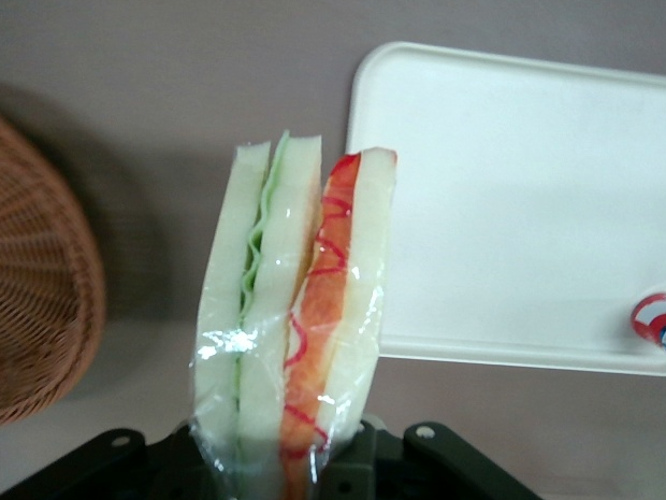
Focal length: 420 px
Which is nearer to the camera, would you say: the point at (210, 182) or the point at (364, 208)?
The point at (364, 208)
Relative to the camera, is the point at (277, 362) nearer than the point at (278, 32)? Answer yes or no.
Yes
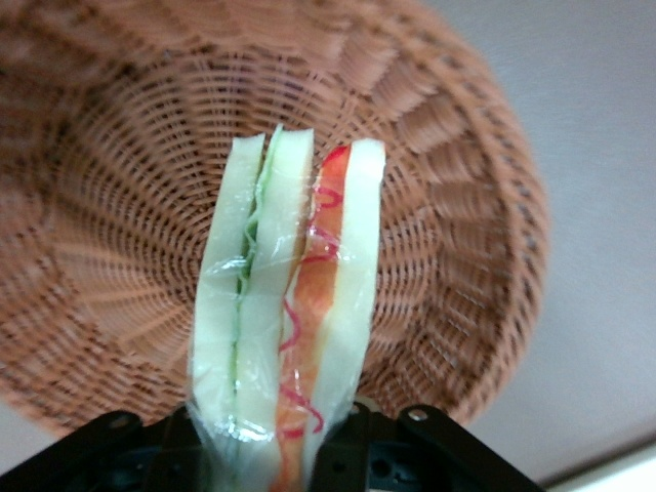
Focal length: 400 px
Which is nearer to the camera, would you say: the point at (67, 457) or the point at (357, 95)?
The point at (67, 457)
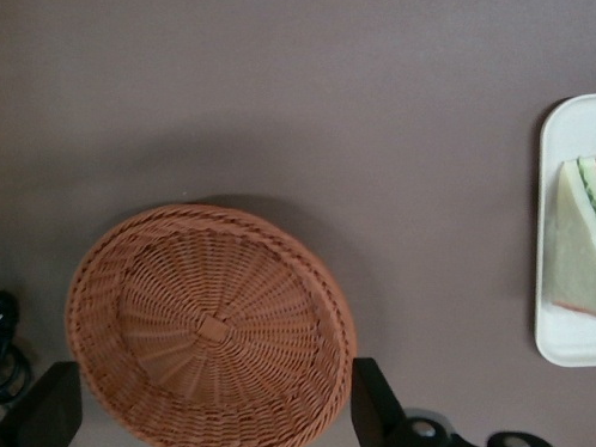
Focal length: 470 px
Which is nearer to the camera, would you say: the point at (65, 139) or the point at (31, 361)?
The point at (65, 139)
